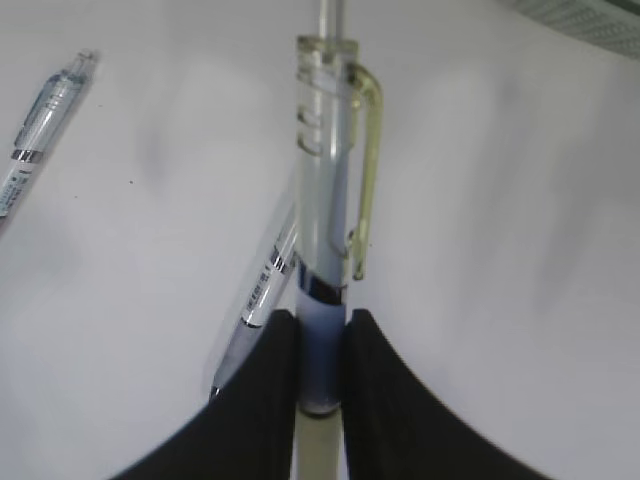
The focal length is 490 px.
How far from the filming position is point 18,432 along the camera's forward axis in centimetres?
29.0

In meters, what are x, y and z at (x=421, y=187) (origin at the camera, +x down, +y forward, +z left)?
(-0.016, 0.237, -0.048)

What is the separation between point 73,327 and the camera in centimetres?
27.3

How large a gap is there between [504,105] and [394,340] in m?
0.127

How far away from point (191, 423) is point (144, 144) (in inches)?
7.92

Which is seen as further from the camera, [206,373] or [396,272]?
[206,373]

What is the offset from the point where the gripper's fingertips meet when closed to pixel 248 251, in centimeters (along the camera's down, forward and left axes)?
(-1.0, 13.2, 3.7)

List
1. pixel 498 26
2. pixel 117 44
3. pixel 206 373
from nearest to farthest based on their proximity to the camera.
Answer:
pixel 498 26 < pixel 117 44 < pixel 206 373

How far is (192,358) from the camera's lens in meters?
0.268

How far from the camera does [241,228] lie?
252 millimetres

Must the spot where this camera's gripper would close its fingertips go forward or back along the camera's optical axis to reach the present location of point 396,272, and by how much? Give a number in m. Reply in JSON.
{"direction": "forward", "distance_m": 0.126}

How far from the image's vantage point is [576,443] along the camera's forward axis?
25.2cm

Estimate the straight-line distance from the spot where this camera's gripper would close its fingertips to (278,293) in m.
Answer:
0.133

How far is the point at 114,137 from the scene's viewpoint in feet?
0.821

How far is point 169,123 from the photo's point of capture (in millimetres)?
246

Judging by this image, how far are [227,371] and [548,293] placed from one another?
16.6 cm

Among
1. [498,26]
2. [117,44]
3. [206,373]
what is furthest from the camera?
[206,373]

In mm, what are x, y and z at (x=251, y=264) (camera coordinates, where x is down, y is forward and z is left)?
(23, 255, 36)

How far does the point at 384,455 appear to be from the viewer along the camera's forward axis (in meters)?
0.064

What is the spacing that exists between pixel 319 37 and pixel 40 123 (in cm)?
14.8

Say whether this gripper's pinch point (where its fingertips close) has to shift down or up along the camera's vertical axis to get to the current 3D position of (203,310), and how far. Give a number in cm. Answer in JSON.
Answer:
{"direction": "down", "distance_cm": 2.2}

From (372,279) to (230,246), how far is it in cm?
7.5

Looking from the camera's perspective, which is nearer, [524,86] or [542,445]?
[524,86]

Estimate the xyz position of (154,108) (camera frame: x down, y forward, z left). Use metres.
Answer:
(-0.056, 0.245, 0.083)

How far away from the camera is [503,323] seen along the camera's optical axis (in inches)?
9.65
